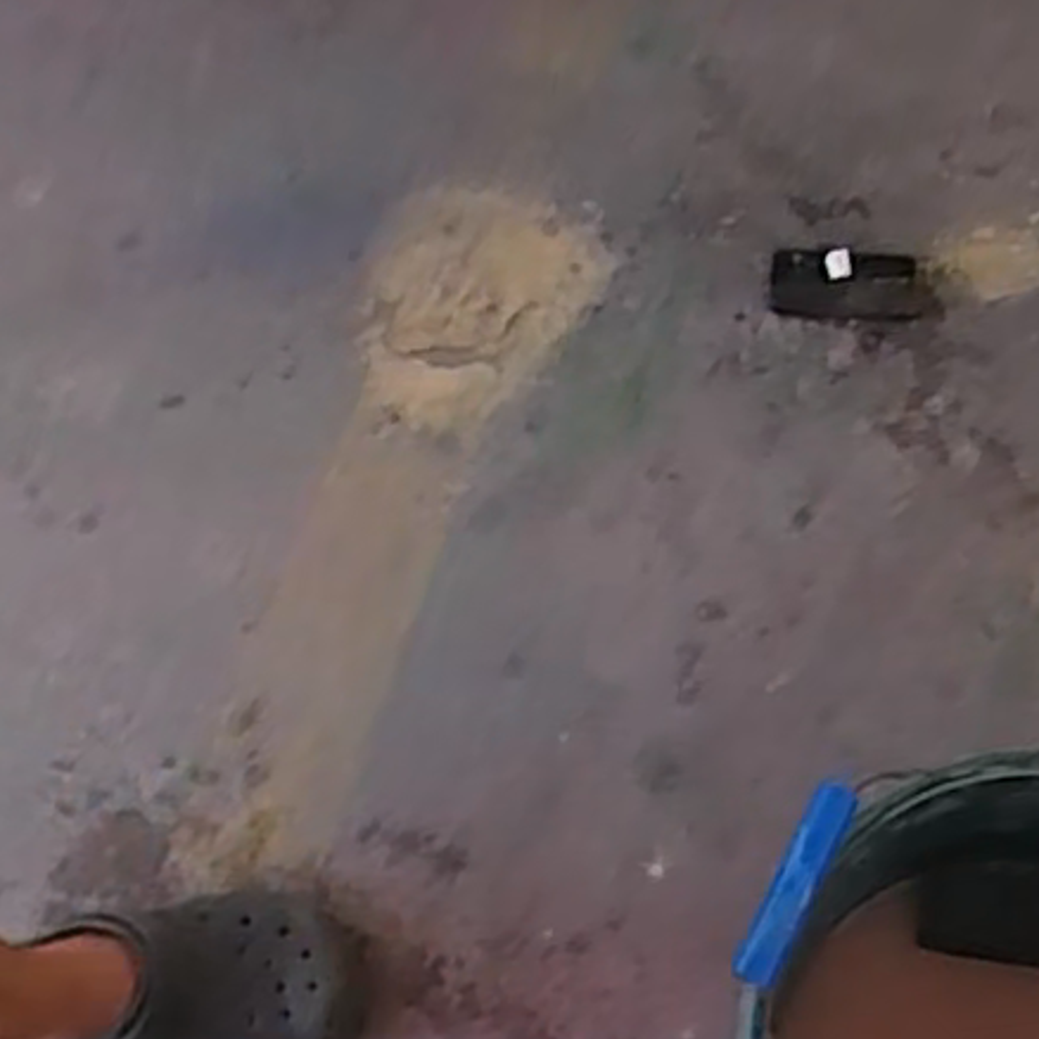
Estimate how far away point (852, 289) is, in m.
1.27
